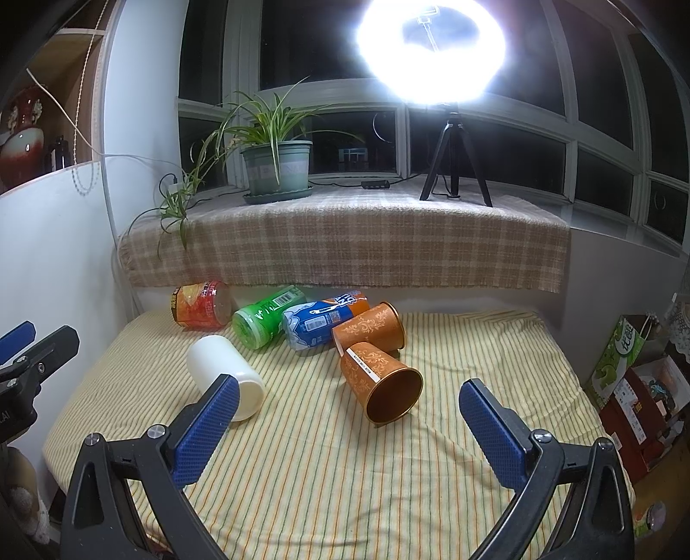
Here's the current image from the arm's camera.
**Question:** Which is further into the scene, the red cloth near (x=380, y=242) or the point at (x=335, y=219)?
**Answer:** I'd need a view that shows the red cloth, and this one doesn't.

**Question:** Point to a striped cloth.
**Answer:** (x=327, y=465)

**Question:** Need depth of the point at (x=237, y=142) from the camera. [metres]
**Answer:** Estimated at 0.433 m.

